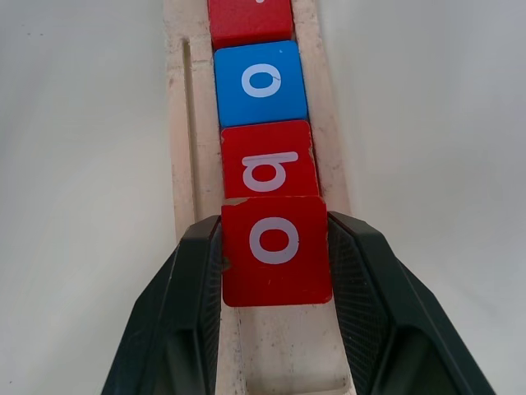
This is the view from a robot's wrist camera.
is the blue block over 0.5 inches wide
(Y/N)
Y
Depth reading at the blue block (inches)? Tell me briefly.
4.9 inches from the camera.
